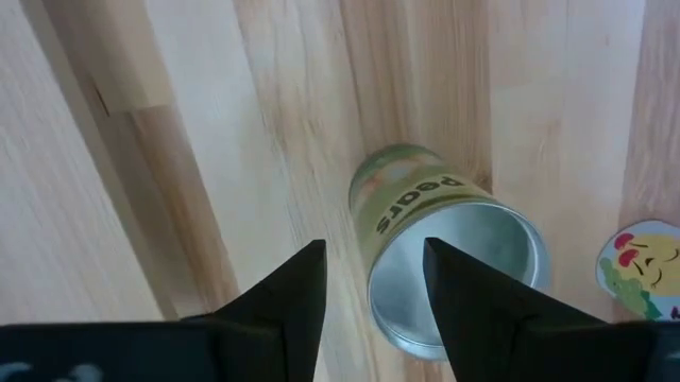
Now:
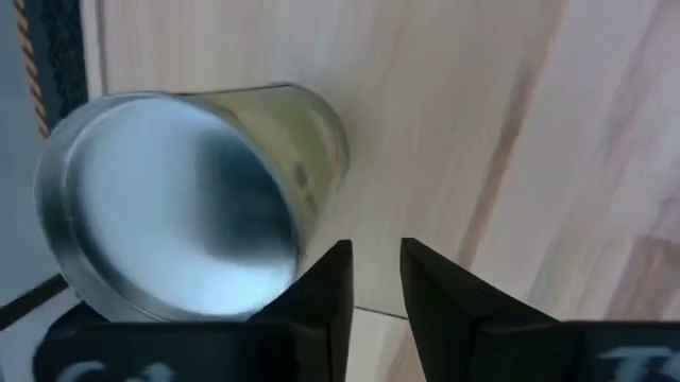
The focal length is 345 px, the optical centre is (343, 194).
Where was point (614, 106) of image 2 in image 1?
[260, 109]
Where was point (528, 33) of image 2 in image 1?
[139, 78]
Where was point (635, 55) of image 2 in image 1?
[246, 59]
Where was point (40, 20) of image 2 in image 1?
out of view
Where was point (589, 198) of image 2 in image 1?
[296, 196]
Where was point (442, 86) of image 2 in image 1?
[31, 176]
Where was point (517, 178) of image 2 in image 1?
[223, 204]
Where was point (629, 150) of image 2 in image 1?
[300, 140]
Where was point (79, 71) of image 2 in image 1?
out of view
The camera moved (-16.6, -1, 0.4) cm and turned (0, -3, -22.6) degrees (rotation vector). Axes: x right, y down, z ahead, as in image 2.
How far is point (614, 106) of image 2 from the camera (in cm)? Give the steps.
In image 1: (260, 109)
Lens distortion: small
With the camera's turn undone = (260, 109) rotated by (0, 3, 22.6) degrees = (317, 88)
Shift in x = 317 − 614 = -297 px
Pixels from centre = 317 − 343 = -26 px
Depth = (focal length × move right − pixels from centre × move ahead) / shift = (345 × (-16.6) − (-26) × 0.4) / (-297) = (-5727 − (-10.4)) / (-297) = -5716.6 / (-297) = 19.2 cm
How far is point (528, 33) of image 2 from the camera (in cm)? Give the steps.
In image 1: (139, 78)
Lens distortion: small
With the camera's turn undone = (139, 78) rotated by (0, 3, 22.6) degrees = (220, 17)
Shift in x = 220 − 528 = -308 px
Pixels from centre = 220 − 343 = -123 px
Depth = (focal length × move right − pixels from centre × move ahead) / shift = (345 × (-16.6) − (-123) × 0.4) / (-308) = (-5727 − (-49.2)) / (-308) = -5677.8 / (-308) = 18.4 cm
